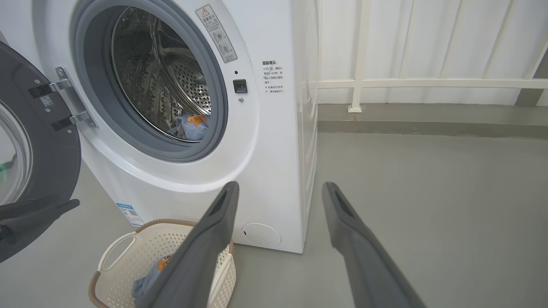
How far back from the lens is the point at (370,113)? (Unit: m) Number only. 1.103
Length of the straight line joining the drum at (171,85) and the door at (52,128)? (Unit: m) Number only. 0.364
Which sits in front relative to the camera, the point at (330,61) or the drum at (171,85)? drum at (171,85)
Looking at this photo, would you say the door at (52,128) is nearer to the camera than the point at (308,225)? yes
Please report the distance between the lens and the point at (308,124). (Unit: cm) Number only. 43.9
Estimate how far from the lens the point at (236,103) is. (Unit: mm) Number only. 353
